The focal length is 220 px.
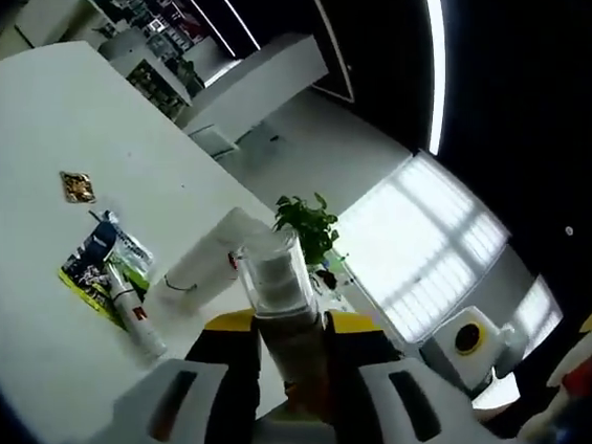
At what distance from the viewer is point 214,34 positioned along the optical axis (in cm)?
421.1

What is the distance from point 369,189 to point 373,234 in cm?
60.0

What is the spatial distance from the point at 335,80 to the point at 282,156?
167.6 cm

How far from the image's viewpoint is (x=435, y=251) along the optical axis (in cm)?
217.5

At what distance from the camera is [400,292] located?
2.17 m

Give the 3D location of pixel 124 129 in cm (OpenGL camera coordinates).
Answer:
(-49.1, 25.7, -44.8)

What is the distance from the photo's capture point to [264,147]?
355.4 cm

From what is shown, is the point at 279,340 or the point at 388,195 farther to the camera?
the point at 388,195

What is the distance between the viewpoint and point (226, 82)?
2455 millimetres

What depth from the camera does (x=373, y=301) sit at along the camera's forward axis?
7.387ft

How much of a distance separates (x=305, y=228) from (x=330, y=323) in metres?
0.94

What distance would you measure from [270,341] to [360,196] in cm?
278.4

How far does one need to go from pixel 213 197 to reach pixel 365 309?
6.762 ft

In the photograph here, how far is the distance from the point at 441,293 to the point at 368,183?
65.43 inches

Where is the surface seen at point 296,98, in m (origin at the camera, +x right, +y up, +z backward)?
(0.005, 2.378, -3.821)

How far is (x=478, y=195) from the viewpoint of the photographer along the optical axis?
6.875 feet

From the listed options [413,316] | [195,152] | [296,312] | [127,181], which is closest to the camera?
[296,312]

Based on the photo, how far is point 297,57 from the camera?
2440 millimetres

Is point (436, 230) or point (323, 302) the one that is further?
point (436, 230)

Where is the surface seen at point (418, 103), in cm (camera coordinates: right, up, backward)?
(163.8, 155.0, -229.4)

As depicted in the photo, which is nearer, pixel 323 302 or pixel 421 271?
pixel 323 302

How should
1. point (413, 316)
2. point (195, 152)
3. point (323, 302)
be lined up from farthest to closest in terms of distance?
point (413, 316) → point (323, 302) → point (195, 152)

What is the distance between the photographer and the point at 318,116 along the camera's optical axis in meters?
3.45
